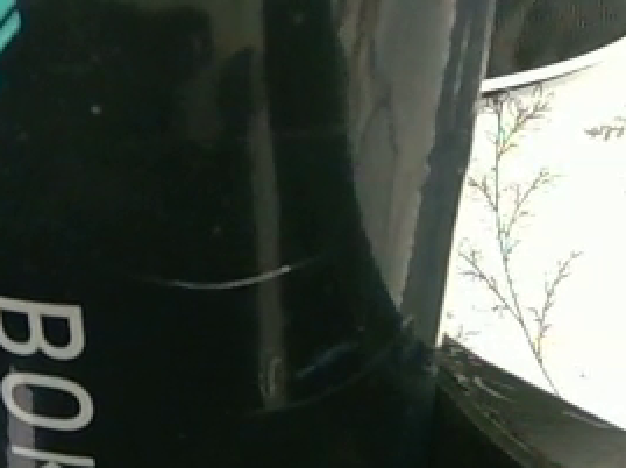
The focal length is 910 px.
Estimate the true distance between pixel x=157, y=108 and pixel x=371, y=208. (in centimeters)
2.0 cm
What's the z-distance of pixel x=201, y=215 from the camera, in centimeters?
6.4 cm
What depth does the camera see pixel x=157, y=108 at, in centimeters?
5.9 cm
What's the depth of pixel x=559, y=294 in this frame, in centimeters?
27.5 cm
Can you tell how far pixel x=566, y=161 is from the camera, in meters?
0.274 m
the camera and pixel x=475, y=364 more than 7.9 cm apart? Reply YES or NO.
YES
